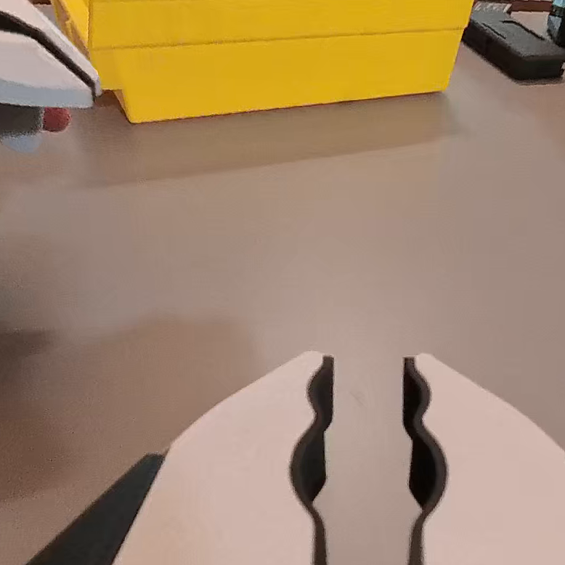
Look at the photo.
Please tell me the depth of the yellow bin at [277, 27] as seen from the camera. 442 mm
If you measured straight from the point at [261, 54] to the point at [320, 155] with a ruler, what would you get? 80 mm
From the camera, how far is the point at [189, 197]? 382 mm
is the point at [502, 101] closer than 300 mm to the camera No
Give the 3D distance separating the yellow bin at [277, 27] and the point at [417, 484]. 397 mm
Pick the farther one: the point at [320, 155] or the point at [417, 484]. The point at [320, 155]
